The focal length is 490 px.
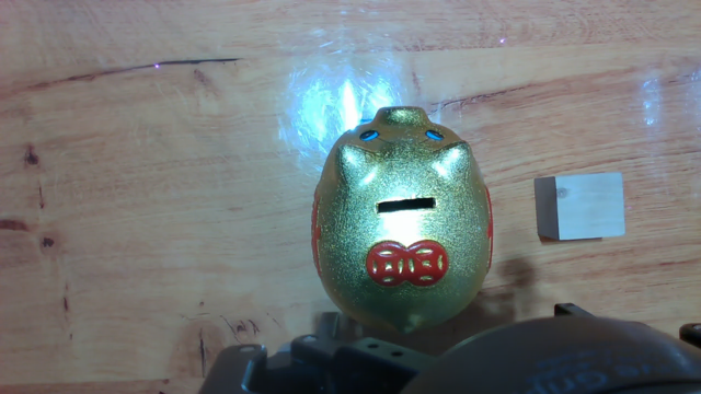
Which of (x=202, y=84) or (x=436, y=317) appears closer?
(x=436, y=317)

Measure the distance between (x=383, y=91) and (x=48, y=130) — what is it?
28.9 cm

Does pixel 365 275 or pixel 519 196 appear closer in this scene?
pixel 365 275

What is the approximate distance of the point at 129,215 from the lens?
16.82 inches

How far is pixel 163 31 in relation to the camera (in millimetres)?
423

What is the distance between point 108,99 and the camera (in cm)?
42.5

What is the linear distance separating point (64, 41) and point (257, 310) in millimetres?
284

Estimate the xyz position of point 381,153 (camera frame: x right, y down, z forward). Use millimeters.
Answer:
(16, -29, 320)

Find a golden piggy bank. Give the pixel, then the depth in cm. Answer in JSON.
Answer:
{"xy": [402, 236], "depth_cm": 30.5}

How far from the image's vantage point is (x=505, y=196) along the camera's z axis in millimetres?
426

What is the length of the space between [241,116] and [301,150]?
0.194 feet

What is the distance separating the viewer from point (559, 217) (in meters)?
0.376

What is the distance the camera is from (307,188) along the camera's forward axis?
1.399ft

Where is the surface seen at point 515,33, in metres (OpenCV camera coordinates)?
(0.134, -0.140, 0.421)

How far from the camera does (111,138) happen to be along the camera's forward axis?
426 millimetres

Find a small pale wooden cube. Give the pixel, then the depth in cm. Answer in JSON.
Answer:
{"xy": [579, 206], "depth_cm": 37.6}

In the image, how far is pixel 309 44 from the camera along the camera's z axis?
423 mm

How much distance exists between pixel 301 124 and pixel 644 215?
30.3 centimetres
